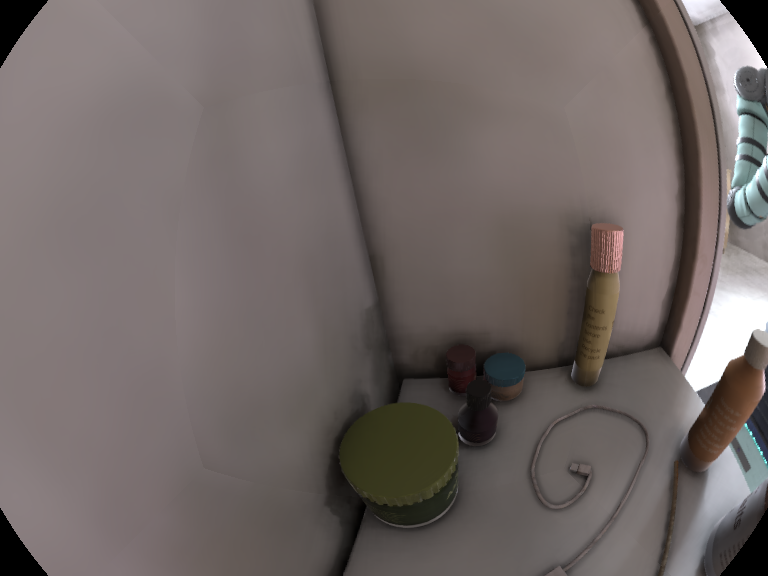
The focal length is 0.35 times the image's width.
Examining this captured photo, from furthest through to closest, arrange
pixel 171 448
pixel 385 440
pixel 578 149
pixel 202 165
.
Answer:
pixel 578 149, pixel 385 440, pixel 202 165, pixel 171 448

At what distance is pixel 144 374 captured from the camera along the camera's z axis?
0.07 metres

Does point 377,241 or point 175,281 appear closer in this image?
point 175,281

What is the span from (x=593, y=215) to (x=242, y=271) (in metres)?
0.34

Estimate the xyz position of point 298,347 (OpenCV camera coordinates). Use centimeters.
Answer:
(-5.6, 3.9, 16.7)

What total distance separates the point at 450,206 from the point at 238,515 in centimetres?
31.1

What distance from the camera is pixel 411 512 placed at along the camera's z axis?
149 millimetres

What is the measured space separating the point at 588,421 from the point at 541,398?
0.07 metres

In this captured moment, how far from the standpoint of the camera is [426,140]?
248 mm

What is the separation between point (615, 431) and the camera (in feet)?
0.60

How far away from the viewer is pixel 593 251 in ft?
0.69

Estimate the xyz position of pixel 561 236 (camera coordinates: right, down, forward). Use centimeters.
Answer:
(20.0, -5.8, 25.1)

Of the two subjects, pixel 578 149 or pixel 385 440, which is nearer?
pixel 385 440

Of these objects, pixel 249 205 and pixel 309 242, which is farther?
pixel 309 242

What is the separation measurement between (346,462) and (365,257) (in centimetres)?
21.6

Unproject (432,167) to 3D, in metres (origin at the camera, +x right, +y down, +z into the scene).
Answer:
(0.051, -0.127, 0.258)

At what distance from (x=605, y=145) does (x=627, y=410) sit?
0.31 meters

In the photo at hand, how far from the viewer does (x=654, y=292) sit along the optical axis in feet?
0.77

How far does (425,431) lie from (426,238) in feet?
0.65

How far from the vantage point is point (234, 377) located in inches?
4.38

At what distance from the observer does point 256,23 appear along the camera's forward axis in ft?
0.37

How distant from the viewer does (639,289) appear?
0.792ft

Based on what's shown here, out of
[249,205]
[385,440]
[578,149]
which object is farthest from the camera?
[578,149]
